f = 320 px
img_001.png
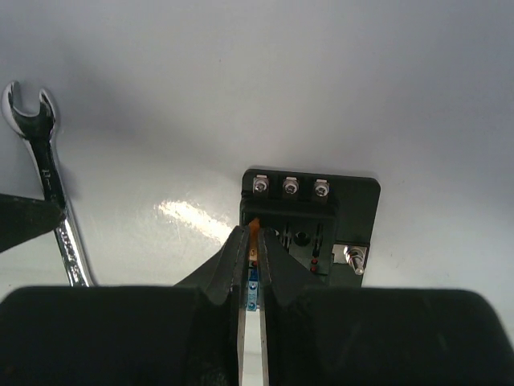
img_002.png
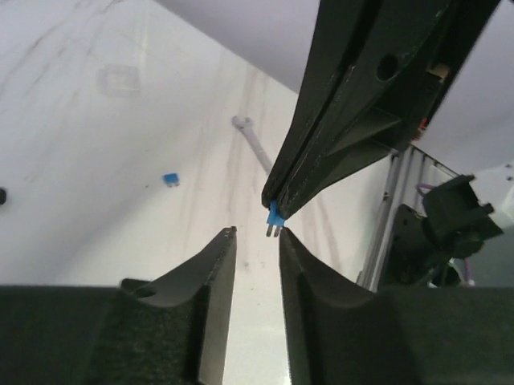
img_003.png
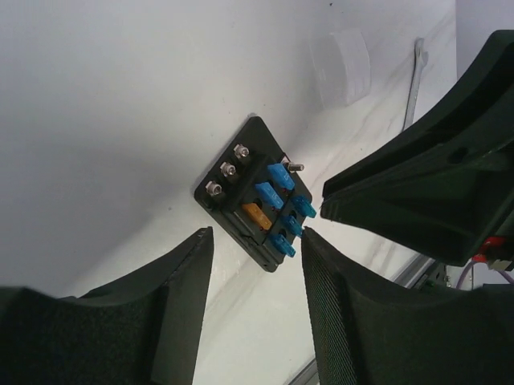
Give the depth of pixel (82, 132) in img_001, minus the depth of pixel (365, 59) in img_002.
0.034 m
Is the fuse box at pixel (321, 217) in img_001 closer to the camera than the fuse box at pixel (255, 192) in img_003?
yes
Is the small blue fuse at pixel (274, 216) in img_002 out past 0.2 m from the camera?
no
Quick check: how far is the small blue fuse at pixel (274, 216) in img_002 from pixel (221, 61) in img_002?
0.559 m
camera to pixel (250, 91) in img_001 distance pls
0.151 m
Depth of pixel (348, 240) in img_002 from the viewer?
0.473 m
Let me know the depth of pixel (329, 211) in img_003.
0.189 m
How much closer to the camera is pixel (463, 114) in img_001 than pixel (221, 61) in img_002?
0.491 m
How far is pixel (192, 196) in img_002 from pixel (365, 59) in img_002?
0.323 m
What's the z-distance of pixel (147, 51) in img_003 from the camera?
0.155 m
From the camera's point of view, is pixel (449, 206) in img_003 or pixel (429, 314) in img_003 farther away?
pixel (449, 206) in img_003
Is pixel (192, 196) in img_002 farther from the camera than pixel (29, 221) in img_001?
yes
